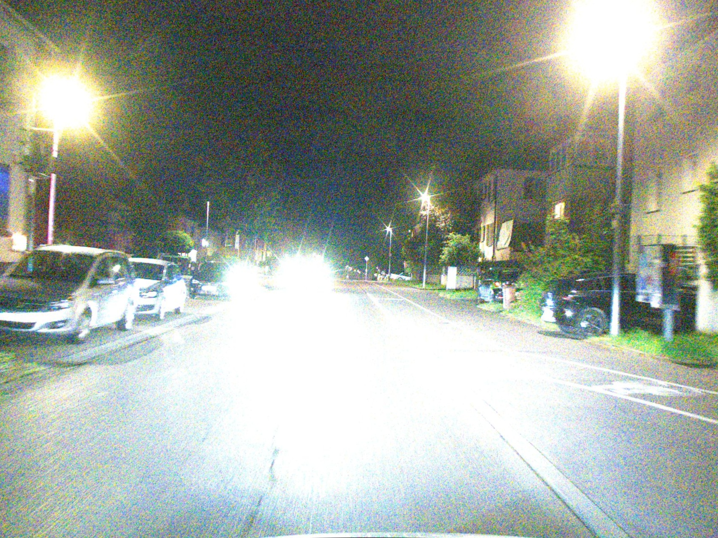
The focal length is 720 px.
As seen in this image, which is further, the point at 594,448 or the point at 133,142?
the point at 133,142

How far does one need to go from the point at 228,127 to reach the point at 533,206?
20477 millimetres

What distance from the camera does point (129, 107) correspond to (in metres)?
38.0

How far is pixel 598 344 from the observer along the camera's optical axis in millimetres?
14775

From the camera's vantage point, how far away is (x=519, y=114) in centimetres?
5119

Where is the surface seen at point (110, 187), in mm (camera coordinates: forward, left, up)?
(39265, 13417, 4218)

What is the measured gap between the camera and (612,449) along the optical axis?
6.01 m

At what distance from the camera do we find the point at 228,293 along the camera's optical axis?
2814 cm

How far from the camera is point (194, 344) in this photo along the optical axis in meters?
13.5

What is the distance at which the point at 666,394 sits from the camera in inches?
342

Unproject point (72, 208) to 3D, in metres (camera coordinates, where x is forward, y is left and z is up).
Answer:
(36.87, 14.50, 2.93)

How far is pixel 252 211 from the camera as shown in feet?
122

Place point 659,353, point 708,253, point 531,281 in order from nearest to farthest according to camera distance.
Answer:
1. point 659,353
2. point 708,253
3. point 531,281

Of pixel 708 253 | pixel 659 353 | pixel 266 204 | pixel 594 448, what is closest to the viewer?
pixel 594 448

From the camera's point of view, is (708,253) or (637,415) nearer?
(637,415)

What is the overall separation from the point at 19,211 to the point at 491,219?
34.4m

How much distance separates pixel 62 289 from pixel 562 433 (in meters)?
9.17

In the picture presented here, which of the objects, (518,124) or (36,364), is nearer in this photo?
(36,364)

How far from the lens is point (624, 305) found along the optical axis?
53.8 ft

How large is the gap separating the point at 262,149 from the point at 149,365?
2778 centimetres

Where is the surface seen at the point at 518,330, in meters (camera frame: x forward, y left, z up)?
(18.04, -3.98, -1.46)

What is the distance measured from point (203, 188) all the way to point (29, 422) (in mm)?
32726

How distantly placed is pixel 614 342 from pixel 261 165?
28293mm
